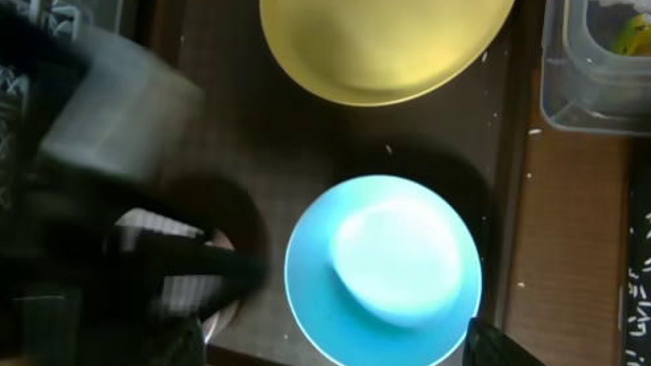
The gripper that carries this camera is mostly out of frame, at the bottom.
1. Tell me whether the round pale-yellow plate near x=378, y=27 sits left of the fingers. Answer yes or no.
no
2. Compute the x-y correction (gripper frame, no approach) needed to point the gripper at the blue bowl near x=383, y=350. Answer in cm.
3.5cm to the right, then 13.7cm down
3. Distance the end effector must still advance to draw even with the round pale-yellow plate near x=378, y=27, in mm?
about 263mm
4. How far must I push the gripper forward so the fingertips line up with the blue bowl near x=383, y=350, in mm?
about 143mm
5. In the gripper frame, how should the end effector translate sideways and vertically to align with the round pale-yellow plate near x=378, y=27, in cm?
3.4cm to the right, then 5.5cm up
